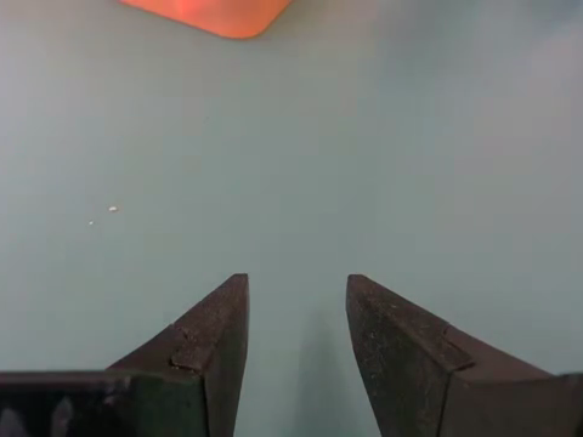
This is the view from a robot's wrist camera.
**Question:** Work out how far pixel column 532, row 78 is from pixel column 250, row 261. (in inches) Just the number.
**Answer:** 7.6

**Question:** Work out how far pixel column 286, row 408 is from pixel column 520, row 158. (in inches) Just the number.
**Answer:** 6.0

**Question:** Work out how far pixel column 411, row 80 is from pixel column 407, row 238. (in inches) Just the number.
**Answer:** 3.9

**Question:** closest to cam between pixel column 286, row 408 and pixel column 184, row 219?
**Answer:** pixel column 286, row 408

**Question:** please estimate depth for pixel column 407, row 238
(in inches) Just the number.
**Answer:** 6.0

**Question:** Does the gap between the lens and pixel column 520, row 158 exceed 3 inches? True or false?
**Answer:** True.

